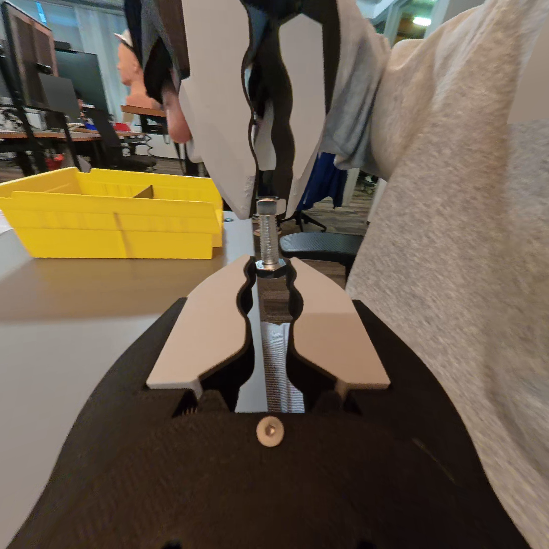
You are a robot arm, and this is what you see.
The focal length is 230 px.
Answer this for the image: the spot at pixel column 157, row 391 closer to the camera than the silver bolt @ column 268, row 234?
yes
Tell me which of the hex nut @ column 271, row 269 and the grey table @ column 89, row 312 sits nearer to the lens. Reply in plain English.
That would be the hex nut.
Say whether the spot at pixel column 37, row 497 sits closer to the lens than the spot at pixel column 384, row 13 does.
yes
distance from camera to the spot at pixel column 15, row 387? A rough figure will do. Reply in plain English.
The camera is 19 centimeters from the spot at pixel column 15, row 387.
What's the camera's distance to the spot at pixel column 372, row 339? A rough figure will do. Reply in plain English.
The spot at pixel column 372, row 339 sits about 8 centimeters away.
